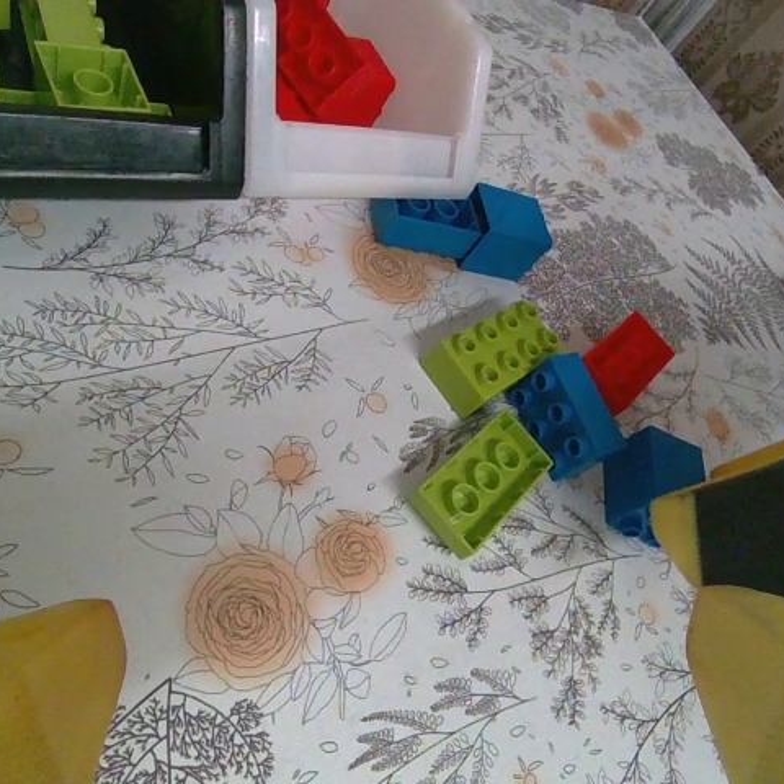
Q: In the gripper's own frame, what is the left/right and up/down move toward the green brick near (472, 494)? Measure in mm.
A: Move 29 millimeters to the right and 72 millimeters down.
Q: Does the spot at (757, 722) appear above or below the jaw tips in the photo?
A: In the photo, the spot at (757, 722) is below the jaw tips.
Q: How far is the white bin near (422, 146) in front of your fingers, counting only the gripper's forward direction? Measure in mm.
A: 240 millimeters more.
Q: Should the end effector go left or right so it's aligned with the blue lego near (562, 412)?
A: Easy: right.
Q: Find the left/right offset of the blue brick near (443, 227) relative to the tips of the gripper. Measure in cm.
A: Just about 2.1 centimeters to the right.
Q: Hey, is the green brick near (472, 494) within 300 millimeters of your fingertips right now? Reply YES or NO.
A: YES.
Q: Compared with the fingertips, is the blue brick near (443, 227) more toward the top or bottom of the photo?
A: The blue brick near (443, 227) is closer to the top edge than the fingertips.
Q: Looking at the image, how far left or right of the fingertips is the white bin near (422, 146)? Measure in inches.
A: Close to 0.4 inches to the right.
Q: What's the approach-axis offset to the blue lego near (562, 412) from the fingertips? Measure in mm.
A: Roughly 170 millimeters ahead of the tips.
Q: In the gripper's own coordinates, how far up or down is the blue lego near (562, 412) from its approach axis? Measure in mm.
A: The gripper's vertical error to the blue lego near (562, 412), expressed in its own frame, is 53 millimeters down.
